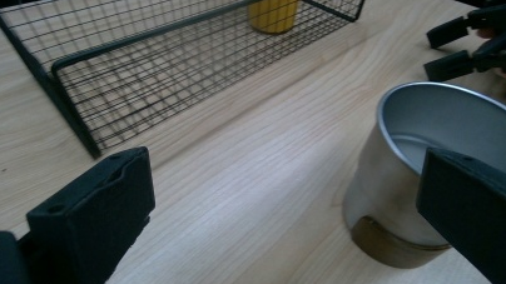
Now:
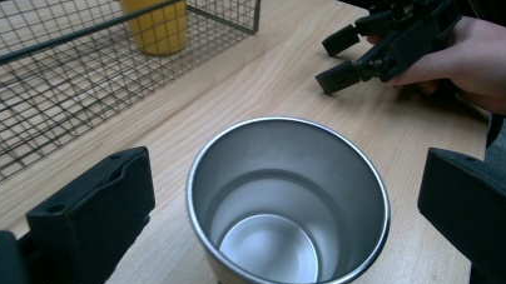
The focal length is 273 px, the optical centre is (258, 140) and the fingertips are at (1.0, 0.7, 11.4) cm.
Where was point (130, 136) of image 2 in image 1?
[256, 99]
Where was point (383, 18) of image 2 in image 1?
out of view
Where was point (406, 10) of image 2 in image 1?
out of view
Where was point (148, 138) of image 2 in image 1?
[271, 101]
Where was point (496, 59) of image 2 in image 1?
out of view
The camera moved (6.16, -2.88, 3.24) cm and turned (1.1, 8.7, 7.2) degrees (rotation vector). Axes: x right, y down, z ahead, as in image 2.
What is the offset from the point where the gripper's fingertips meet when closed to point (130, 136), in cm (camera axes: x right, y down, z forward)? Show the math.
Match in image 1: (256, 99)
Lens distortion: small
With the camera's turn undone = (256, 99) rotated by (-1.1, -8.7, -7.2) degrees = (209, 107)
Disparity in x = 209 − 130 = 79 px
Pixels from centre = 209 − 258 = -49 px
Depth = (focal length × move right − pixels from centre × move ahead) ÷ disparity = (273 × 6.16 − (-49) × 3.24) ÷ 79 = (1681.68 − (-158.76)) ÷ 79 = 1840.44 ÷ 79 = 23.3 cm
Right of the camera = (x − centre x) × depth ÷ focal length = (130 − 258) × 23.3 ÷ 273 = -10.9 cm
Down from the camera = (y − centre y) × depth ÷ focal length = (136 − 140) × 23.3 ÷ 273 = -0.3 cm
Offset = (right, down, depth) − fingertips = (-10.9, -0.3, 23.3) − (1.0, 0.7, 11.4) = (-11.9, -1.0, 11.9) cm
Between the fingers? no
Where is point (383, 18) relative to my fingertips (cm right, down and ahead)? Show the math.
Match in image 1: out of view, so can't triangulate
Estimated depth ≈ 28.3 cm
Right of the camera ≈ 13.2 cm
Down from the camera ≈ -12.8 cm
Offset = (right, down, depth) − fingertips = (13.2, -12.8, 28.3) − (1.0, 0.7, 11.4) = (12.2, -13.5, 16.9) cm
Between the fingers? no
